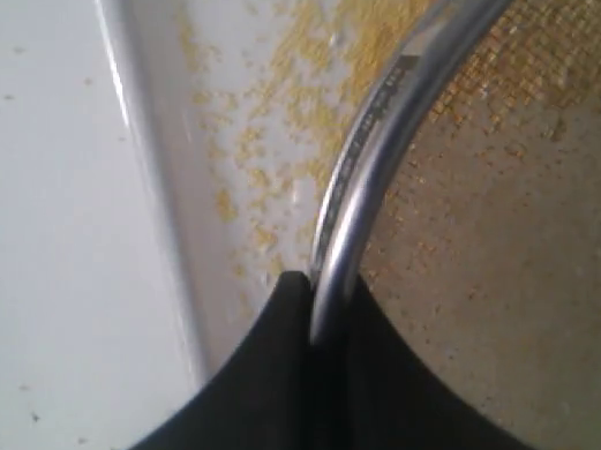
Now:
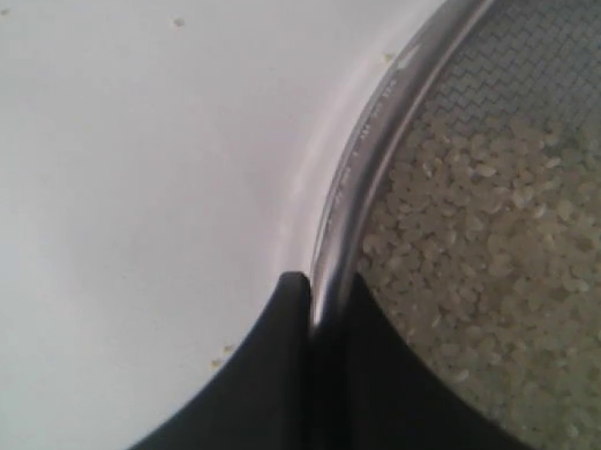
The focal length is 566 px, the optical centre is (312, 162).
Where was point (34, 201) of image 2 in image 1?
out of view
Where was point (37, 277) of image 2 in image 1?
out of view
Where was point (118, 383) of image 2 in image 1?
out of view
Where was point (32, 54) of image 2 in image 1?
out of view
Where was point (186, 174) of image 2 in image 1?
out of view
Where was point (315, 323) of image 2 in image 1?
on the gripper
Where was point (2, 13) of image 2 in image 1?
out of view
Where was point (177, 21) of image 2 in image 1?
out of view
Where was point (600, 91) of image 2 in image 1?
out of view
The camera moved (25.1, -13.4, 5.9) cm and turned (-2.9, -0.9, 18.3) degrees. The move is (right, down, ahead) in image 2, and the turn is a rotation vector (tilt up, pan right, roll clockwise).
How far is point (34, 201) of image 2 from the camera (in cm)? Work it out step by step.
Same point in image 1: out of view, so can't triangulate
Estimated depth ~ 13.3 cm
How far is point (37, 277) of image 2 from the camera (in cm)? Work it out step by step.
Same point in image 1: out of view, so can't triangulate
Estimated depth ~ 13.5 cm
